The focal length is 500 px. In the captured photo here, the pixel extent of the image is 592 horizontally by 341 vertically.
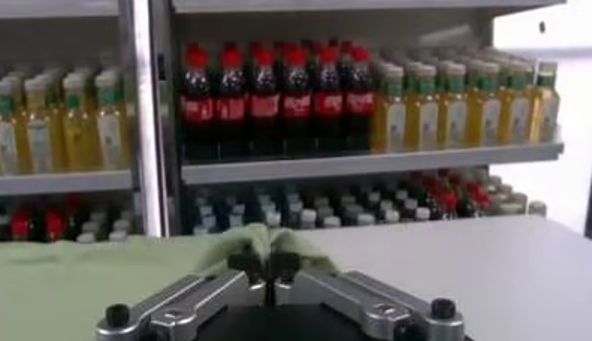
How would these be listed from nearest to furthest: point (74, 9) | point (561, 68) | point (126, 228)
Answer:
point (74, 9) < point (126, 228) < point (561, 68)

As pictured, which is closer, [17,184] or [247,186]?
[17,184]

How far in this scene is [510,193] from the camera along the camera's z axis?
129.8 cm

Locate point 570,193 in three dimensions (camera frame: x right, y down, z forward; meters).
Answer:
(0.965, 0.080, 1.840)

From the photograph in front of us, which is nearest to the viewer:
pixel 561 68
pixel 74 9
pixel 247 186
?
pixel 74 9

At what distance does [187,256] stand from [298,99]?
63.6cm

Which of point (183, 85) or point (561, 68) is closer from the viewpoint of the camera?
point (183, 85)

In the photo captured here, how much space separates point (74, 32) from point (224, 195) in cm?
58.7

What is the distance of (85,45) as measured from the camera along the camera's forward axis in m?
1.26

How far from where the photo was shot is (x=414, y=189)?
130.8cm

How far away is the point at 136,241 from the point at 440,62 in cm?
91.1

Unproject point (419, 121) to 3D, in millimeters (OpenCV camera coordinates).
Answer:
(270, -109, 1125)

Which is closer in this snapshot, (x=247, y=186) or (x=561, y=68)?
(x=247, y=186)

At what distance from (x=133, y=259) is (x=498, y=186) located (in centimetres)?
110.1

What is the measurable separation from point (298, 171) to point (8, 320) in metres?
0.74

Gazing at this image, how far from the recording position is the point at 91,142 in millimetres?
1012

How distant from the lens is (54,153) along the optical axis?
996 millimetres

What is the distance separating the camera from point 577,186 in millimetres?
1859

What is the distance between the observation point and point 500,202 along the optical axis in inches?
48.59

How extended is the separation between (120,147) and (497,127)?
842mm

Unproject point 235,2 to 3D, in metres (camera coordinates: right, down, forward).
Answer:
(-0.125, -0.342, 0.989)

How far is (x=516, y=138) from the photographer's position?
118.5cm

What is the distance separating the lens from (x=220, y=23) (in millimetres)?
1294
